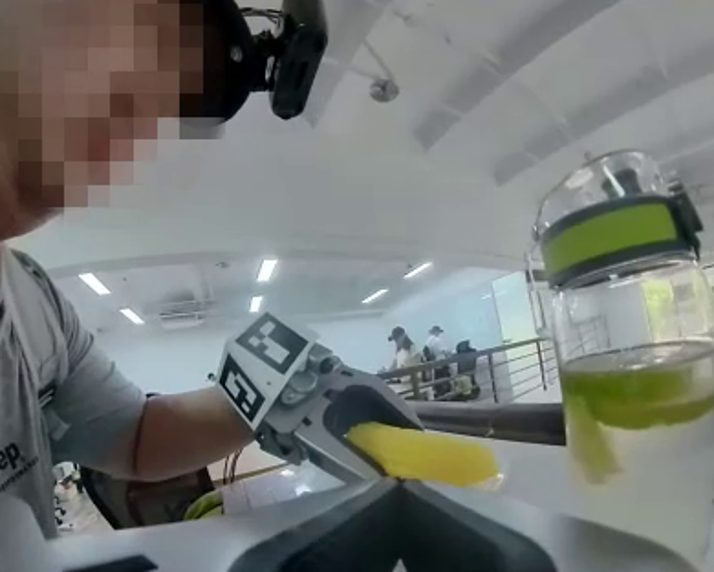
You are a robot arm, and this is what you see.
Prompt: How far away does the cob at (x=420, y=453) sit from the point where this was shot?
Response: That's 19 cm.

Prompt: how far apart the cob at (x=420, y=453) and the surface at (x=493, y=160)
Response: Close to 434 cm.

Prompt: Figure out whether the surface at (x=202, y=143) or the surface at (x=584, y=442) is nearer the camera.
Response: Should be the surface at (x=584, y=442).

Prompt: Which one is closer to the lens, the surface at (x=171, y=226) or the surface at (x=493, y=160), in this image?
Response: That would be the surface at (x=171, y=226).

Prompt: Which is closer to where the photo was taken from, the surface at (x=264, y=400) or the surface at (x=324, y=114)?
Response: The surface at (x=264, y=400) is closest.

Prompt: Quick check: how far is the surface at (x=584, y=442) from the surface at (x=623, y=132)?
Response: My estimate is 466 cm.

